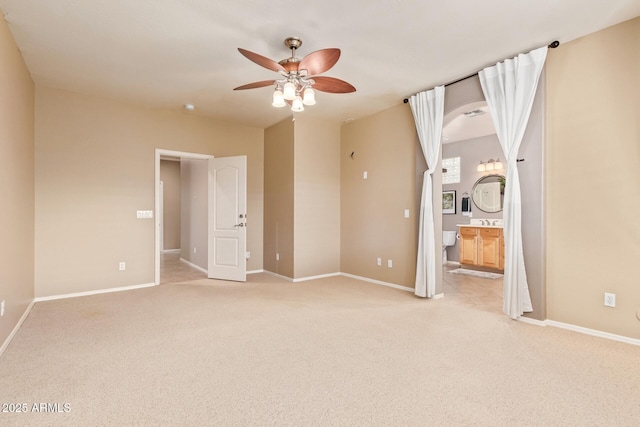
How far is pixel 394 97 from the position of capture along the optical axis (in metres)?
4.64

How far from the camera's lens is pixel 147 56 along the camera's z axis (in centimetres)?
341

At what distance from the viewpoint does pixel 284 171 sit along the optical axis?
5.66 m

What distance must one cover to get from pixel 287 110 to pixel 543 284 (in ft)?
13.7

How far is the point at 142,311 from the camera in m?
3.73

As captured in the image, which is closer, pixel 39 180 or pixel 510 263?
pixel 510 263

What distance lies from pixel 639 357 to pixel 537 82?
2.59 meters

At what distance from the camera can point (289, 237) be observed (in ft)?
18.1

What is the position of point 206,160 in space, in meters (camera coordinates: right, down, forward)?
(-2.15, -1.01, 6.10)

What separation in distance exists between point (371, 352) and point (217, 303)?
88.3 inches

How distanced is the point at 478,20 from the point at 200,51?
265 centimetres

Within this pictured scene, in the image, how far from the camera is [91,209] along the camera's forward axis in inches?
180

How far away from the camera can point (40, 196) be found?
13.9 ft

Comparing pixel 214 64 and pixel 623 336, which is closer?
pixel 623 336

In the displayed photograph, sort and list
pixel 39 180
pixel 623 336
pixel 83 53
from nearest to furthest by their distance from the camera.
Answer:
1. pixel 623 336
2. pixel 83 53
3. pixel 39 180

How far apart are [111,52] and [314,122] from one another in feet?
10.2

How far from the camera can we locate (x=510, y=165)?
3.44m

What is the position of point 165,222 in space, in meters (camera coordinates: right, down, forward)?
(-4.39, 0.26, 9.13)

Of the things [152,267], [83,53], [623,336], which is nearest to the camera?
[623,336]

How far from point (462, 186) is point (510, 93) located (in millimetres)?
4127

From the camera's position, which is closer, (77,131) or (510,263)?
(510,263)

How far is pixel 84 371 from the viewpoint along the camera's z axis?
2289 millimetres

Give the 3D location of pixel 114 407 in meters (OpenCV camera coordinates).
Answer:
(-1.20, 1.13, 1.87)
